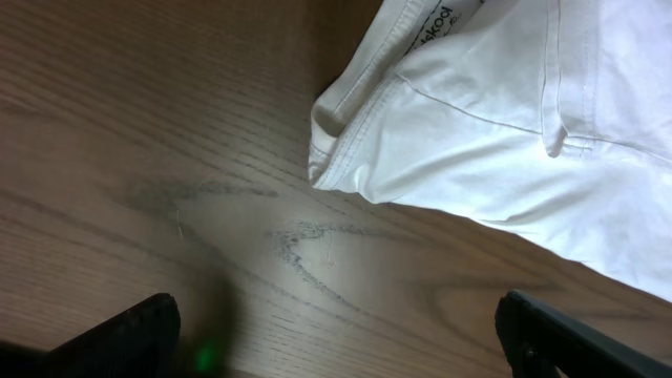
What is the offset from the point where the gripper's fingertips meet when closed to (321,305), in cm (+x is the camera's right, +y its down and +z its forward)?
(-1.1, 5.5, 16.6)

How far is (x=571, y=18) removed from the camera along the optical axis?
0.183m

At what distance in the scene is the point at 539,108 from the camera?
198 mm

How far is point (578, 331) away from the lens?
0.234ft

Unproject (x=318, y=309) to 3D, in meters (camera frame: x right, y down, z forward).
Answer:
(-0.015, 0.093, 0.262)

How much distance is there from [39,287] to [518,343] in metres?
0.322

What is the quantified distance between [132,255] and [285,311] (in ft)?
0.390

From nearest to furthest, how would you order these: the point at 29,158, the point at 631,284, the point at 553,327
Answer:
the point at 553,327 → the point at 29,158 → the point at 631,284

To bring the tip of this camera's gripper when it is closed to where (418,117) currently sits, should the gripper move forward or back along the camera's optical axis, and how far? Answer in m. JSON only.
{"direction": "forward", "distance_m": 0.104}

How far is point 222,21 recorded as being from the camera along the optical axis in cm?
19.2

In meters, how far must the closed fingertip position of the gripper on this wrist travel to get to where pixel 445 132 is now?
0.142

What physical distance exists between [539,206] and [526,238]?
0.031m

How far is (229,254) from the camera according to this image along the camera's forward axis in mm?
246

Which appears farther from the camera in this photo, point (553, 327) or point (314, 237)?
point (314, 237)

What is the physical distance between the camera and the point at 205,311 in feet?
0.864

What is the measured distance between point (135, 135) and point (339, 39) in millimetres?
141

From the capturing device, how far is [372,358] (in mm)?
280

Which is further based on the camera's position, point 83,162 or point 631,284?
point 631,284

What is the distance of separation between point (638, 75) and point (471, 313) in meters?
0.189

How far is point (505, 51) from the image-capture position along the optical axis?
0.187 meters

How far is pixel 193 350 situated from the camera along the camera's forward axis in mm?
277

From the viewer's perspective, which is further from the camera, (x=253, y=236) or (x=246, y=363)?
(x=246, y=363)

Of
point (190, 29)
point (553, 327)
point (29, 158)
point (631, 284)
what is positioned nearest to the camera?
point (553, 327)

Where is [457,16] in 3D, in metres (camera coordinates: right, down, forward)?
(0.066, -0.095, 0.187)

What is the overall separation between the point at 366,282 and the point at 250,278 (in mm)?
87

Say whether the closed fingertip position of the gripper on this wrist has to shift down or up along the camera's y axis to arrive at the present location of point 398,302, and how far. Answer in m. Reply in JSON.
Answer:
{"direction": "down", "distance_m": 0.053}

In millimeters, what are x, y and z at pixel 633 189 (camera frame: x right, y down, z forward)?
(190, 0, 216)
